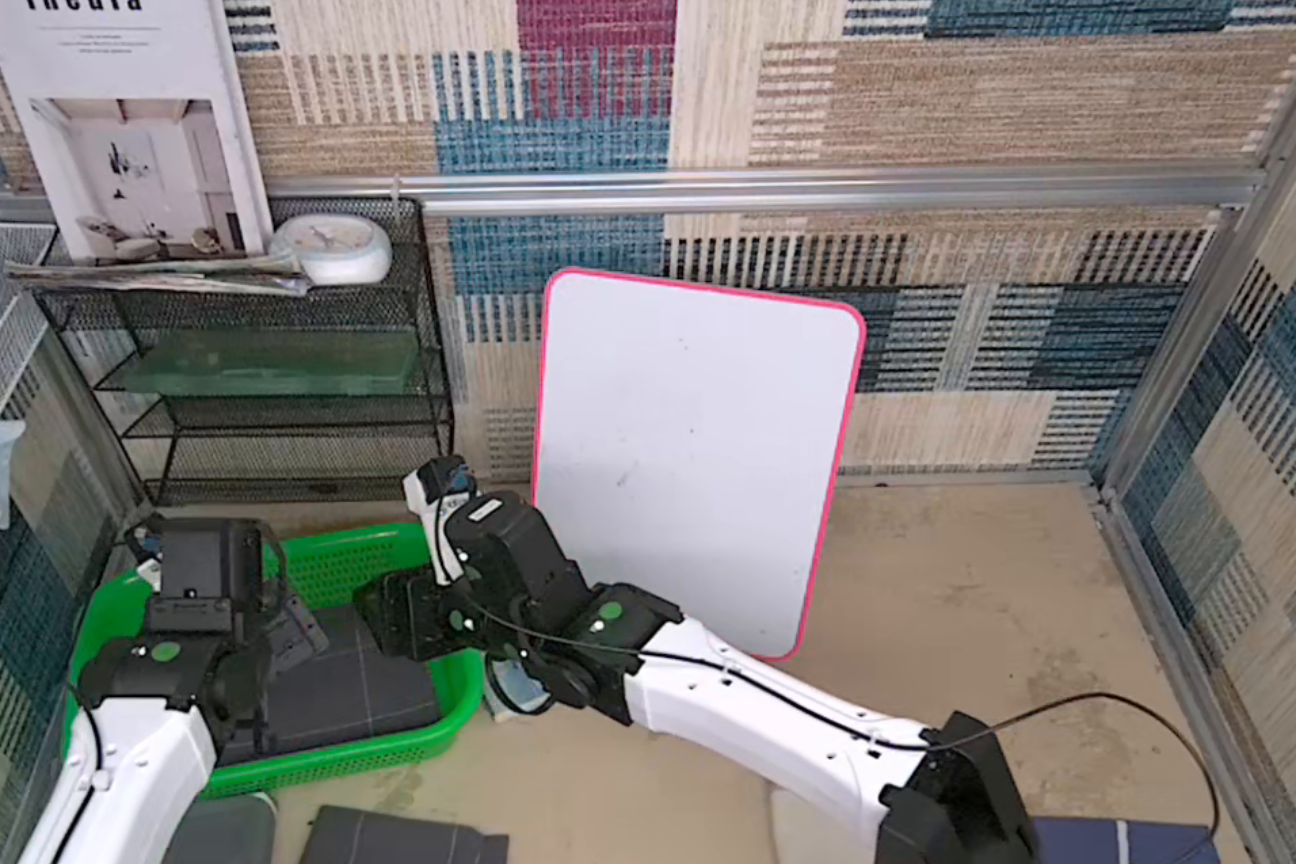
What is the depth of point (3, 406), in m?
0.83
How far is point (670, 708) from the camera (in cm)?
61.9
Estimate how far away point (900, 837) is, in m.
0.52
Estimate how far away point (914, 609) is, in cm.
112.6
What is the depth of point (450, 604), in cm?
75.7
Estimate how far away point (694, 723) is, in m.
0.61
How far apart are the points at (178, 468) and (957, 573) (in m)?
0.88
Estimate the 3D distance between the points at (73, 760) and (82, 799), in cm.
3.0
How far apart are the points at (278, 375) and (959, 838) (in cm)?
70.7
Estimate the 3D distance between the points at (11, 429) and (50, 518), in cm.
31.2
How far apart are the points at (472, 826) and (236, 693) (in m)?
0.40
